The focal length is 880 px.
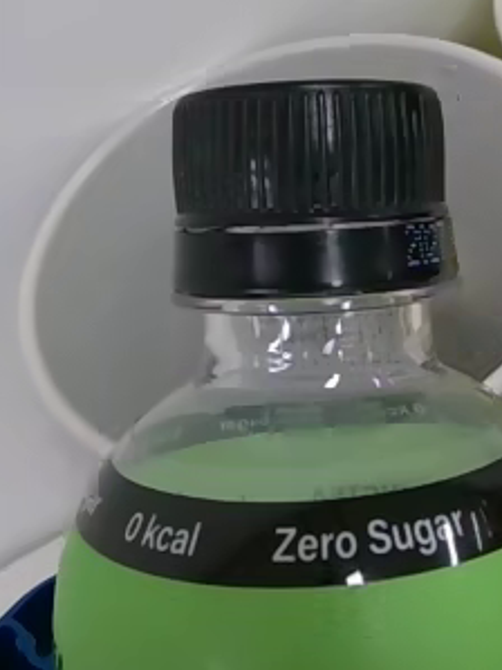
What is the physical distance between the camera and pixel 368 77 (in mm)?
368

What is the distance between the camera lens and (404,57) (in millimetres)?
353

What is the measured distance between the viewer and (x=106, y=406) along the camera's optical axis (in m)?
0.342

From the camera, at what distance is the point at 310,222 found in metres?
0.093

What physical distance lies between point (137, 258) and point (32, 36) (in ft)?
0.330

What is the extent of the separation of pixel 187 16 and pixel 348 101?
0.287 meters

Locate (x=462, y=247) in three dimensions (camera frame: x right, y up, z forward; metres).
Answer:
(0.102, 0.042, 0.415)

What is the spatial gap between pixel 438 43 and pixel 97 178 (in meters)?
0.150

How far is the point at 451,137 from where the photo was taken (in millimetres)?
366

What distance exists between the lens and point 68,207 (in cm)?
36.0

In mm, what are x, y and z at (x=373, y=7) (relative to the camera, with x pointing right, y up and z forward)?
(55, 148, 385)

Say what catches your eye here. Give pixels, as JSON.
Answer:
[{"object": "PET bottle", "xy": [332, 639]}]

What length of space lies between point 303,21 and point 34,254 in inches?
5.99

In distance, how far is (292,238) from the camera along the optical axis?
93 mm

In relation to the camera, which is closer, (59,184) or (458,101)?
(458,101)

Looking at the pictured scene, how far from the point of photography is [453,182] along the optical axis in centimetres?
38.5
